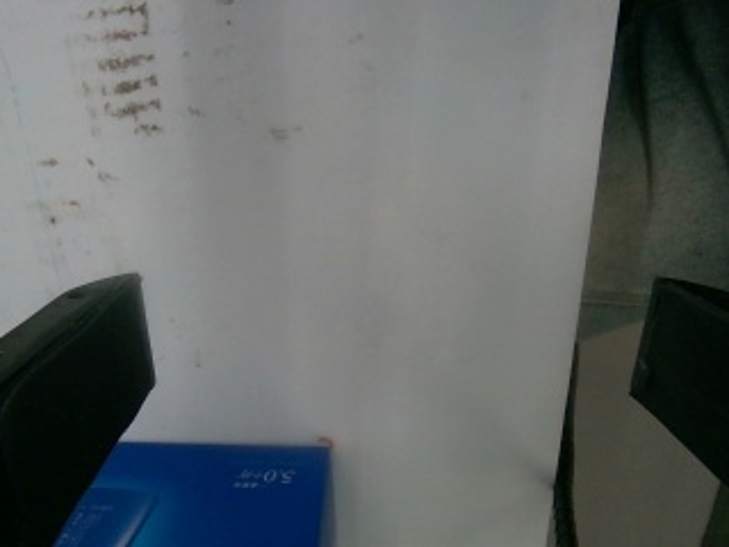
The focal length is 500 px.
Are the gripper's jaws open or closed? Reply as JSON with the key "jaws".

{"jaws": "open"}

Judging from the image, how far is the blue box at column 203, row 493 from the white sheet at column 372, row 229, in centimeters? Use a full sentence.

The Euclidean distance from the blue box at column 203, row 493 to the white sheet at column 372, row 229 measures 17.8 centimetres.

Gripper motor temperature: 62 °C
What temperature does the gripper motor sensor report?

62 °C

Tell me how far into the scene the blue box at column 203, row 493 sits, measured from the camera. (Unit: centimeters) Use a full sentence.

The depth of the blue box at column 203, row 493 is 27.7 centimetres.

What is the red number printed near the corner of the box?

The printed number is white, not red.

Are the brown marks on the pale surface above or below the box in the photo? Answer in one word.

Above

